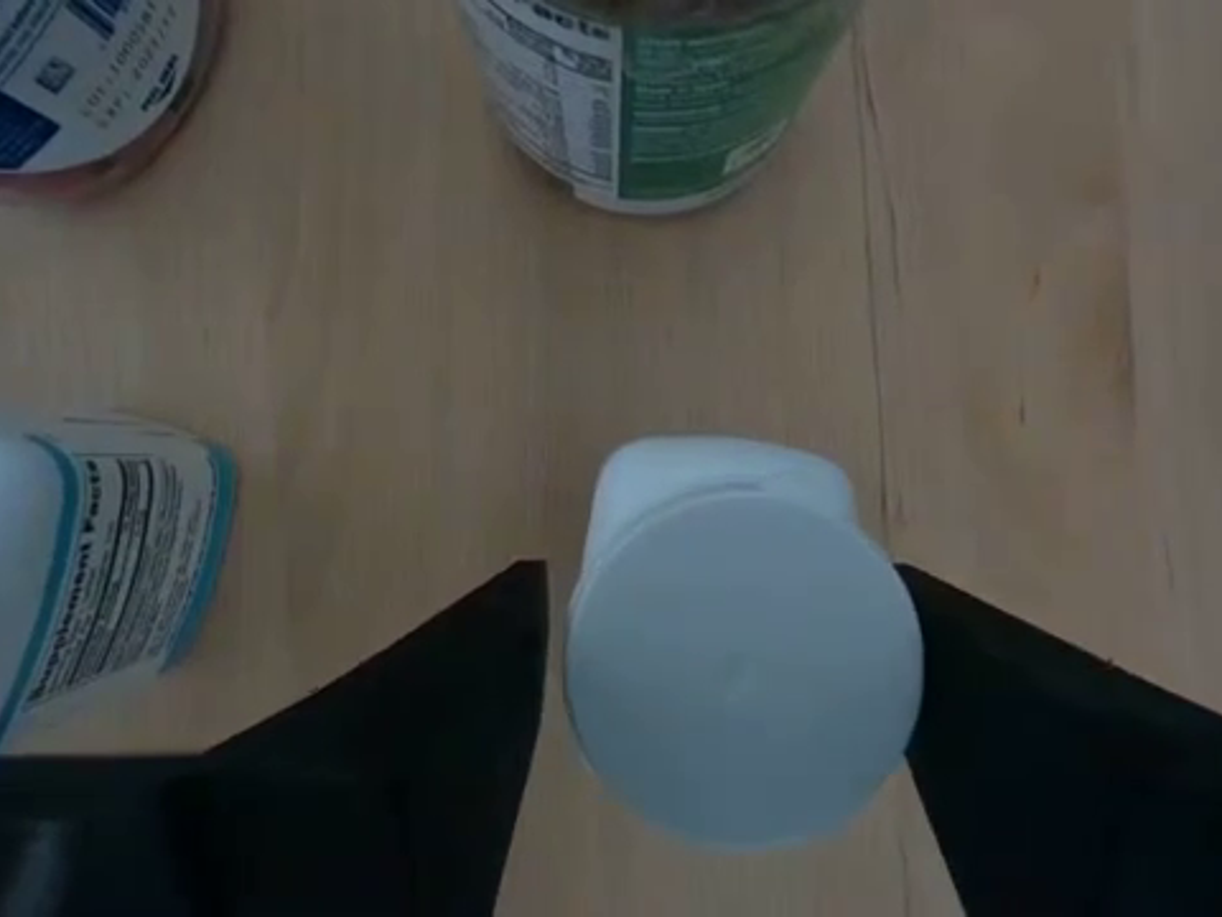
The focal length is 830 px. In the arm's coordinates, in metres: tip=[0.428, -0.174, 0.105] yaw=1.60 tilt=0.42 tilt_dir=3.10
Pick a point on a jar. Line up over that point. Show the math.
Jar: pixel (8, 100)
Where the gripper would land: (725, 610)
Offset right in the image ~ -0.110 m
Offset up in the image ~ 0.078 m
Image right, in the arm's axes = (cos(yaw), sin(yaw)) = (cos(1.60), sin(1.60)) = (-0.029, 1.000)
Image up, in the arm's axes = (-sin(yaw), cos(yaw)) = (-1.000, -0.029)
Move = offset right * image right + offset up * image up = -0.110 * (-0.029, 1.000) + 0.078 * (-1.000, -0.029) = (-0.075, -0.112) m
New position = tip + move = (0.428, -0.174) + (-0.075, -0.112) = (0.353, -0.286) m
Length of the move = sqrt((-0.075)**2 + (-0.112)**2) = 0.135 m
Lined up already (within 0.02 m)? 0.135 >= 0.02, so no
